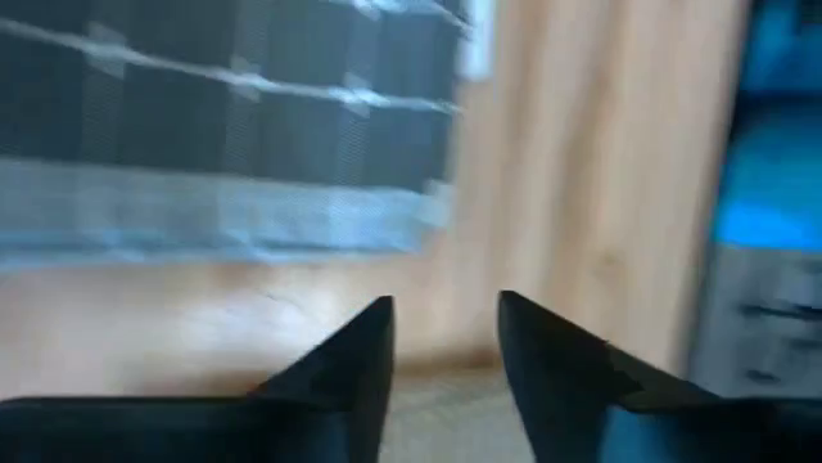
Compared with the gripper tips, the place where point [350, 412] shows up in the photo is lower.
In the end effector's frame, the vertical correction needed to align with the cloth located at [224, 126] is 4.3cm up.
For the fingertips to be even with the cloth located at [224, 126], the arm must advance 4.3cm.
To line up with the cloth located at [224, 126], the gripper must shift left.
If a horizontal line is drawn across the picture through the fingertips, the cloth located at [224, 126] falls above it.
